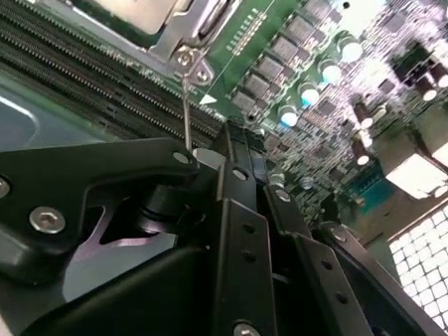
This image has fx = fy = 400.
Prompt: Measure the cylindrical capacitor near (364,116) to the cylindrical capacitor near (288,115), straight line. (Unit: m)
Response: Around 0.034m

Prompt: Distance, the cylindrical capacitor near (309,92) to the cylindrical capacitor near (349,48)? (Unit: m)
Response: Around 0.025m

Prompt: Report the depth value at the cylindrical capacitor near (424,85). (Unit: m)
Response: Around 0.169m

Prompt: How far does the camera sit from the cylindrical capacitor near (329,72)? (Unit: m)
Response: Around 0.171m

